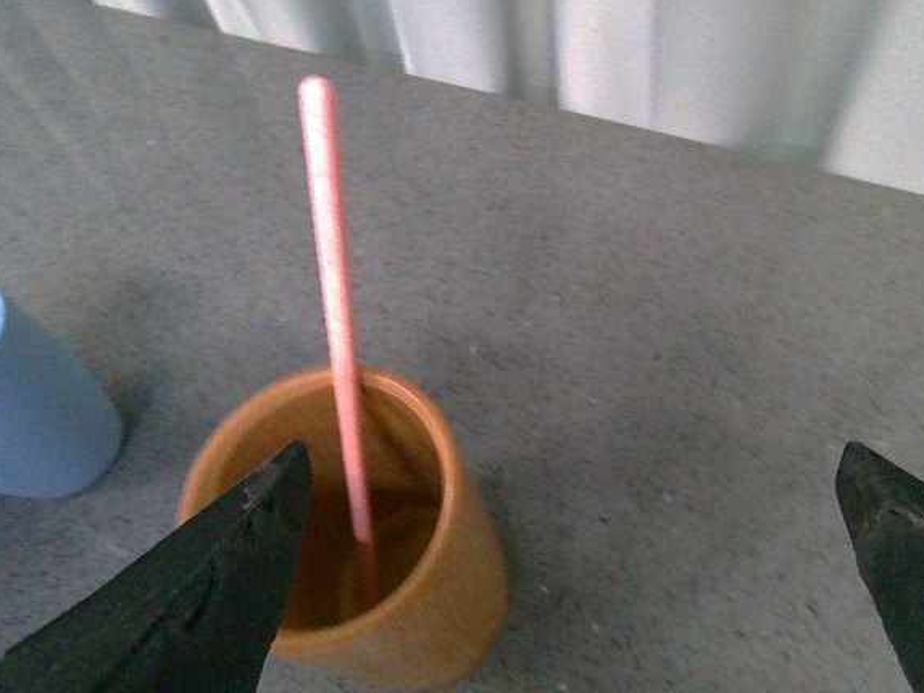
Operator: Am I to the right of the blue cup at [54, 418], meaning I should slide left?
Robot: Yes.
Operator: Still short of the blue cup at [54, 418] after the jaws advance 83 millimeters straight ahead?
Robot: Yes.
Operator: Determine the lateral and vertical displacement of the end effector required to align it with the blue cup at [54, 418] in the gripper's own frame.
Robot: 214 millimeters to the left; 115 millimeters down.
